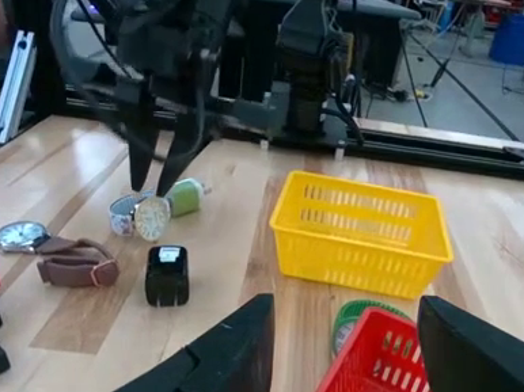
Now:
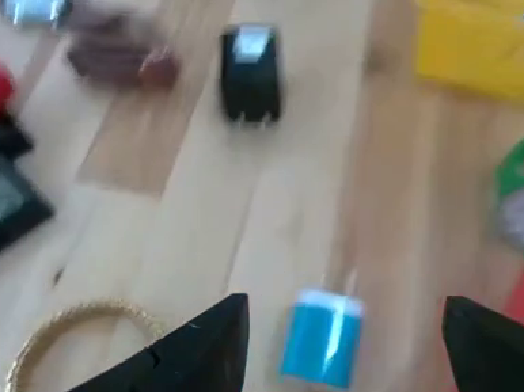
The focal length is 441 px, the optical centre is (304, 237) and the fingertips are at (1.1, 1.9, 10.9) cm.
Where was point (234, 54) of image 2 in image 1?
[156, 260]
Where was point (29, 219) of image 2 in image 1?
out of view
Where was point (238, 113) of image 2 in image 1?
[155, 297]
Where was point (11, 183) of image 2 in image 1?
out of view
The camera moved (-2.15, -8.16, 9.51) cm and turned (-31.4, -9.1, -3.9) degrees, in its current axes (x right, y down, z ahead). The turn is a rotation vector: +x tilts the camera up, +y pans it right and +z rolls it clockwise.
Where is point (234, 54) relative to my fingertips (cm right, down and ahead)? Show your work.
In image 1: (156, 260)
Lens distortion: small
Without the rotation = (156, 260) rotated by (31.4, 9.1, 3.9) degrees = (225, -7)
Disparity in y = -7 - 54 = -61 px
Pixels from centre = -7 - 237 = -244 px
Depth = (focal length · move down - pixels from centre · move ahead) / disparity = (441 · (-8.16) - (-244) · 9.51) / (-61) = (-3598.56 - (-2320.44)) / (-61) = -1278.12 / (-61) = 21.0 cm
Right of the camera = (x - centre x) · depth / focal length = (234 - 304) · 21.0 / 441 = -3.3 cm
Down from the camera = (y - centre y) · depth / focal length = (54 - 237) · 21.0 / 441 = -8.7 cm
Offset = (right, down, depth) - fingertips = (-3.3, -8.7, 21.0) - (1.1, 1.9, 10.9) = (-4.4, -10.6, 10.1) cm
Would closing now pinch that exact spot? no
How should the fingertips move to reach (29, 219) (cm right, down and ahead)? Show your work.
In image 1: out of view, so can't triangulate
Estimated depth ≈ 20.4 cm
Right of the camera ≈ -12.9 cm
Down from the camera ≈ -0.9 cm
Offset = (right, down, depth) - fingertips = (-12.9, -0.9, 20.4) - (1.1, 1.9, 10.9) = (-14.0, -2.8, 9.5) cm
Would closing now pinch that exact spot? no
